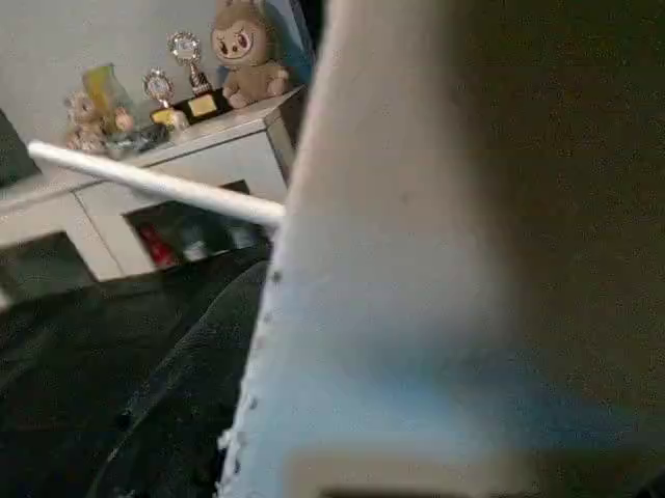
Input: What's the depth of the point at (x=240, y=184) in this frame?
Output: about 698 millimetres
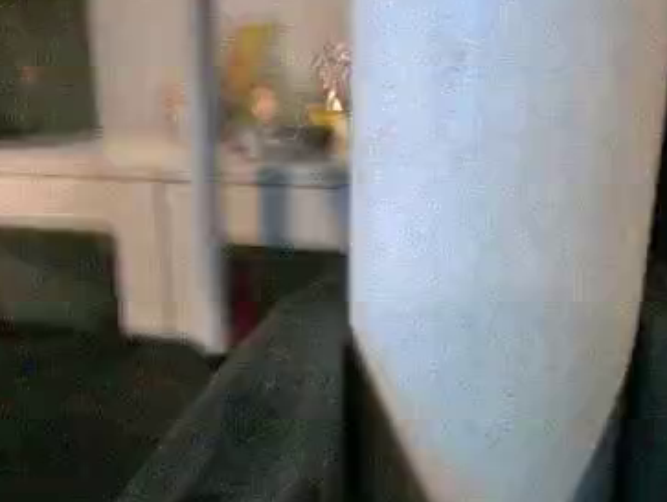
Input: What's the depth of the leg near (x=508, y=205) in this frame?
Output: about 74 millimetres
